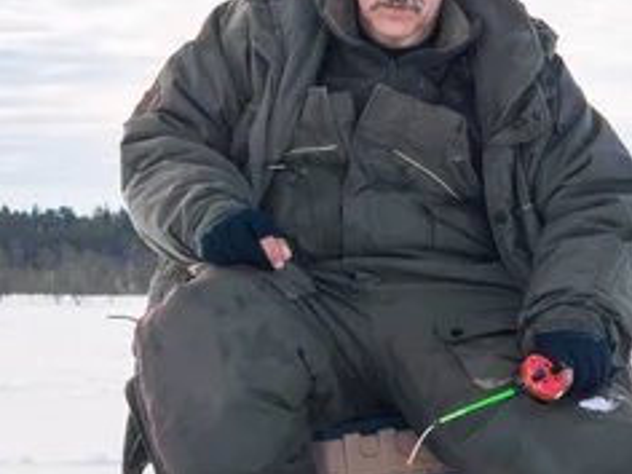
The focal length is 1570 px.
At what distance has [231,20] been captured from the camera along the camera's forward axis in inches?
128

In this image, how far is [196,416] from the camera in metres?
2.87

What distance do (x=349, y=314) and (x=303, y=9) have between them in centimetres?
62

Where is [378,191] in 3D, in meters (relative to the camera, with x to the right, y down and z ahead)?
(0.12, -0.09, 3.09)

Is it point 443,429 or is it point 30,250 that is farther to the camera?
point 30,250

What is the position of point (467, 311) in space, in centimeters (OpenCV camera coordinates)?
(29, 14, 304)

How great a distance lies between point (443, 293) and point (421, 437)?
311 millimetres

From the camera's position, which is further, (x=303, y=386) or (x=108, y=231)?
(x=108, y=231)

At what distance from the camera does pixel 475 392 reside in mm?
2850

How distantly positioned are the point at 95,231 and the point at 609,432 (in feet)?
233

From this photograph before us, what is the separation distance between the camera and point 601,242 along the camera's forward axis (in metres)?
2.97

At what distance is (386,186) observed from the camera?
310 cm

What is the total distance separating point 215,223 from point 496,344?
0.57m

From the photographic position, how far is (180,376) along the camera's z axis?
9.52 ft

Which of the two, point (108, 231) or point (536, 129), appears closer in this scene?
point (536, 129)

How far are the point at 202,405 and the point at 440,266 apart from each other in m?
0.56

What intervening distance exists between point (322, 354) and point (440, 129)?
0.50 m

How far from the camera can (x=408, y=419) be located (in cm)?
301

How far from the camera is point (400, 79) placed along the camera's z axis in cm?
315

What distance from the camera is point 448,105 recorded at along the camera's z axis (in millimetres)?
3147

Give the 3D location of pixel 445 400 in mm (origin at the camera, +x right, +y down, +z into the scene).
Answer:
(238, 299, 2891)
